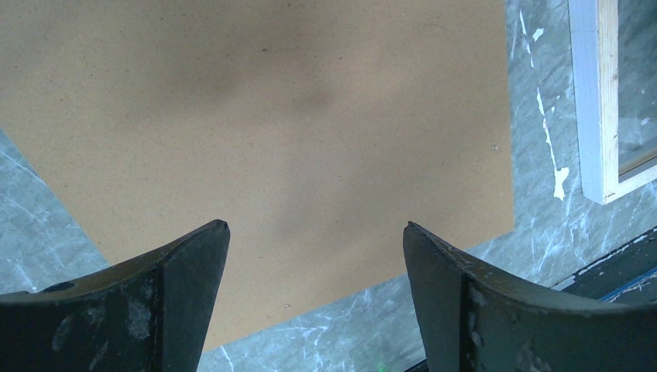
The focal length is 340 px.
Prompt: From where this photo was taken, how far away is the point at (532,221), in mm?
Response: 302 millimetres

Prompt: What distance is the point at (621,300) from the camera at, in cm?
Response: 37.5 centimetres

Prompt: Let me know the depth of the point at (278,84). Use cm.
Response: 20.7 centimetres

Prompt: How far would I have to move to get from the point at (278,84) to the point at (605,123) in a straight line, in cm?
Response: 24.2 centimetres

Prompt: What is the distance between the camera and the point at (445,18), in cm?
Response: 21.0 centimetres

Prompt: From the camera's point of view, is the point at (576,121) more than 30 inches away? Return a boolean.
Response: false

